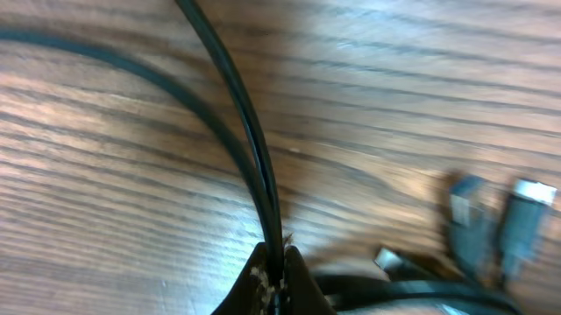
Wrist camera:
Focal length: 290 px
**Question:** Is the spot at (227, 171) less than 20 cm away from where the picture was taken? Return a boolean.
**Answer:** true

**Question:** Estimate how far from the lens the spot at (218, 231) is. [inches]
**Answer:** Close to 4.3 in.

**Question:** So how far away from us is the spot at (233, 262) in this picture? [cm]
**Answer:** I'd say 11.4 cm.

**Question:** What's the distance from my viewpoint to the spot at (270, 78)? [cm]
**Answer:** It's 8.9 cm away.

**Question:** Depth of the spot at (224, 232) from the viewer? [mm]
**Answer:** It's roughly 109 mm from the lens.

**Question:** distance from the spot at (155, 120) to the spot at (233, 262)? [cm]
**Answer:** Around 6.2 cm, point to point.

